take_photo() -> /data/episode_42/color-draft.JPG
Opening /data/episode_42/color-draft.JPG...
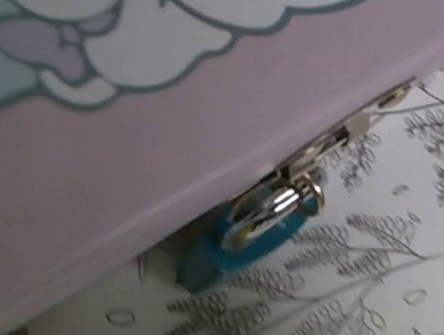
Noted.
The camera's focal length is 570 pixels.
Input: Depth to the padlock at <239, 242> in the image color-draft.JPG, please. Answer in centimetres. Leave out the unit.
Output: 9.6
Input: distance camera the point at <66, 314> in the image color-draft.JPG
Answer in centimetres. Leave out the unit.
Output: 11.4
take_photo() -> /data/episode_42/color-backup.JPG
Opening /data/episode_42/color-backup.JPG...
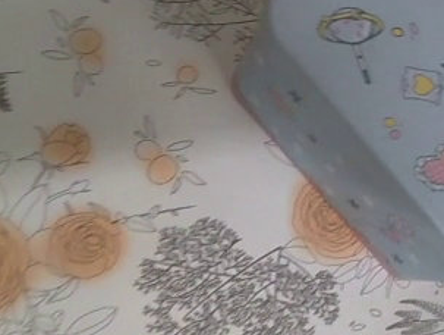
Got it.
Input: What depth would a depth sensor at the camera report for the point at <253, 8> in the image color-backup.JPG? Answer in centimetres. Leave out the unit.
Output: 26.0
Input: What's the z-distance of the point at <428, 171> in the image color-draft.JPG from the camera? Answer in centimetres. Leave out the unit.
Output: 14.8
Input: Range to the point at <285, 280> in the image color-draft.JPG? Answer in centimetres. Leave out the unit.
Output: 12.8
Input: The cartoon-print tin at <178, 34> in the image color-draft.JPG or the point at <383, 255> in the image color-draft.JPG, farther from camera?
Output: point at <383, 255> in the image color-draft.JPG
